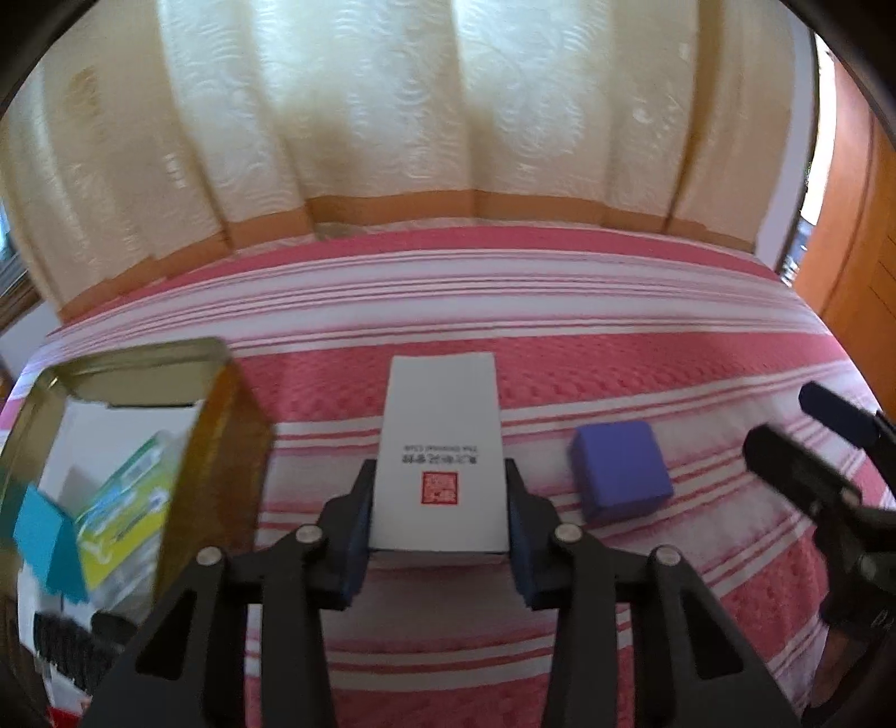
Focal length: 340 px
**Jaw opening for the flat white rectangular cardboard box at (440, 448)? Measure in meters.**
About 0.039m, judging by the image.

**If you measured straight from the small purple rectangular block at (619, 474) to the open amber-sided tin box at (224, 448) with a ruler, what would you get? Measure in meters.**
Around 0.153m.

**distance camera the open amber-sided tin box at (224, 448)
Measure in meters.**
0.112m from the camera.

